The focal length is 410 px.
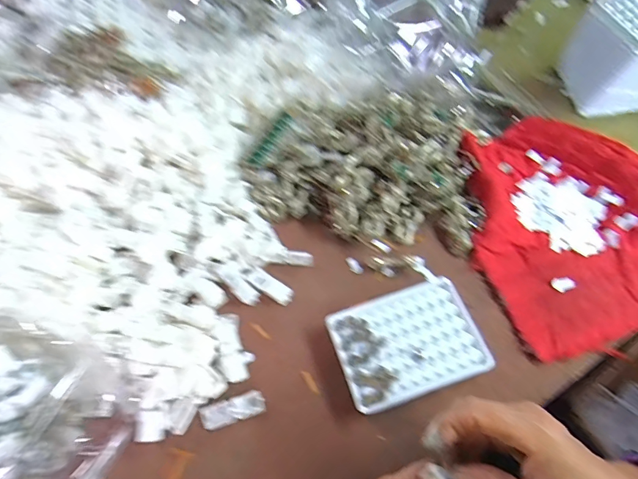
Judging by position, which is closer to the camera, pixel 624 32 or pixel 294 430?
pixel 294 430

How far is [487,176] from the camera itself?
1.587 feet

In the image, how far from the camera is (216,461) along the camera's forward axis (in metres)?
0.38

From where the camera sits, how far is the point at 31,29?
710 millimetres

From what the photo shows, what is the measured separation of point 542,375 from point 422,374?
0.379ft

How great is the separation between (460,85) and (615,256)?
0.908 feet

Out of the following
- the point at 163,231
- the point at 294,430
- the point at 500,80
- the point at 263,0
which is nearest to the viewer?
the point at 294,430

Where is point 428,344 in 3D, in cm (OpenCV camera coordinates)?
(10.5, 10.0, 39.5)

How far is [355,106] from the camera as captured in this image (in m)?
0.55

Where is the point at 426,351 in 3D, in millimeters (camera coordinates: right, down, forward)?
(102, 106, 392)

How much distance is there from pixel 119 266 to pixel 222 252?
0.388 feet

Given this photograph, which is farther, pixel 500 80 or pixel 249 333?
pixel 500 80

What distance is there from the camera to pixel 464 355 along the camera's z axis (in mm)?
386

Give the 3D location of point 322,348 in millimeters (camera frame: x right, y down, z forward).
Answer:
(3, 111, 420)

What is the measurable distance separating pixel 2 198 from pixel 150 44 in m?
0.33

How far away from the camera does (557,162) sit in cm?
48.5

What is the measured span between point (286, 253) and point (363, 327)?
4.84 inches

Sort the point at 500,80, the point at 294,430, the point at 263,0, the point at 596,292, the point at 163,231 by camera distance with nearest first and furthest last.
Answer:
the point at 294,430
the point at 596,292
the point at 163,231
the point at 500,80
the point at 263,0

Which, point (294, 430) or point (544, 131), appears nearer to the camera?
point (294, 430)

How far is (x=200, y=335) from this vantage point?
1.342 ft

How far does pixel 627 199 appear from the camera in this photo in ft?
1.47

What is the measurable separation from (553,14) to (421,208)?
430 mm

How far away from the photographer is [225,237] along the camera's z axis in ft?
1.55
